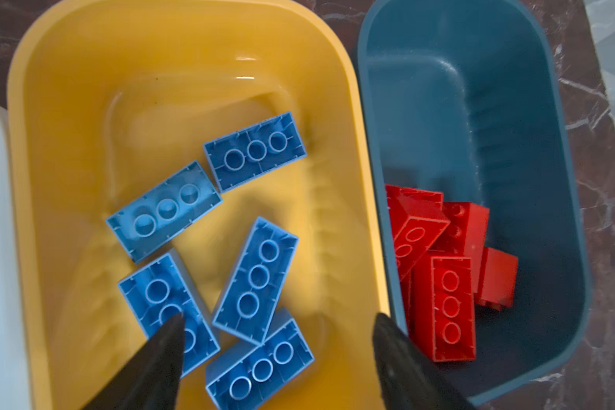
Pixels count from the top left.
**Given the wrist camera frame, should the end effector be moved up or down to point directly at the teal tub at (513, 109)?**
up

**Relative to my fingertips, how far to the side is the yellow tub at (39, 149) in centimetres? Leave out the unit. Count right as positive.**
-10.3

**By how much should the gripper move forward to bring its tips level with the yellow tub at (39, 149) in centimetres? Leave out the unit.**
4.8

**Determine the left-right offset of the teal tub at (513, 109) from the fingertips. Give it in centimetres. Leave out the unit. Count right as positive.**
19.6

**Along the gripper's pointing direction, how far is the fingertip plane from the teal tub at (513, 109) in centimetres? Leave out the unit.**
15.3

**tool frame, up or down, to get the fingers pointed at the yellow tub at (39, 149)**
up

